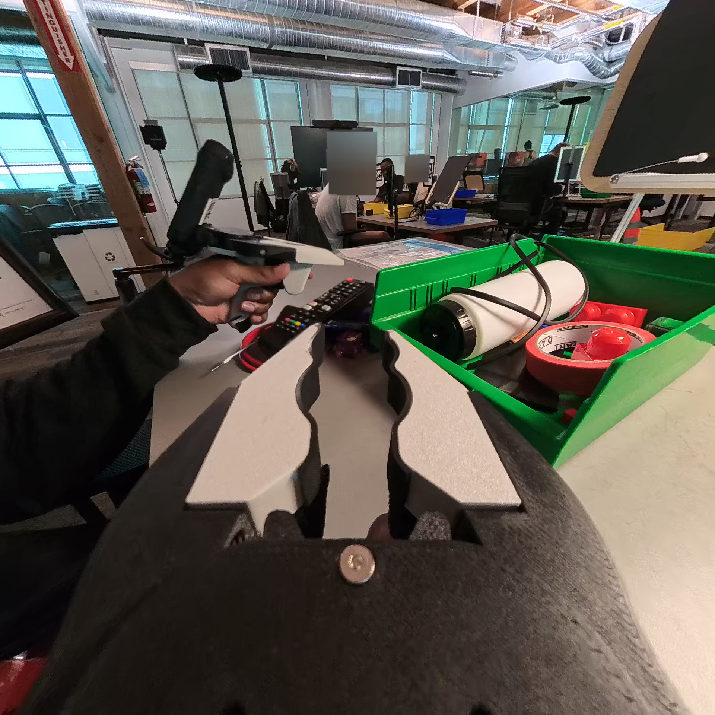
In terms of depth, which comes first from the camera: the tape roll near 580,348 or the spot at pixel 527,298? The tape roll near 580,348.
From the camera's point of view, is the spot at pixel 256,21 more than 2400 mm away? Yes.
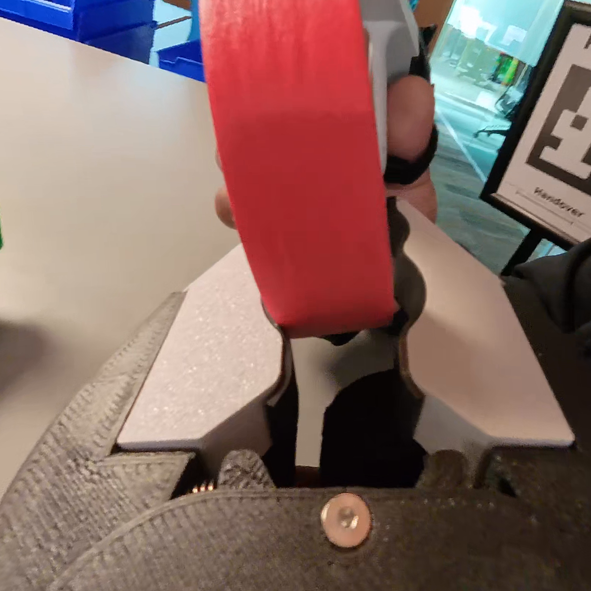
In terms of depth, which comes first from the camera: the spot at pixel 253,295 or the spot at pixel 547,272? The spot at pixel 253,295.
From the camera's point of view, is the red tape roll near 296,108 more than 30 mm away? Yes.
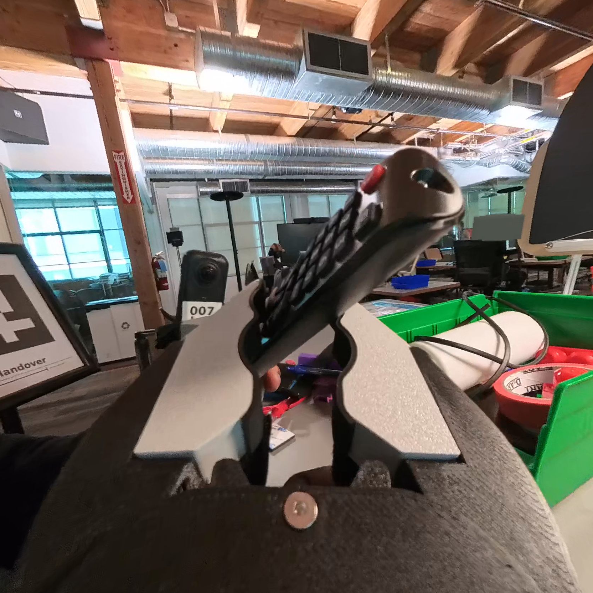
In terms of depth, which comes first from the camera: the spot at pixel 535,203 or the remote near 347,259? The remote near 347,259.
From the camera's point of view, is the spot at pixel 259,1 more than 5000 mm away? No.
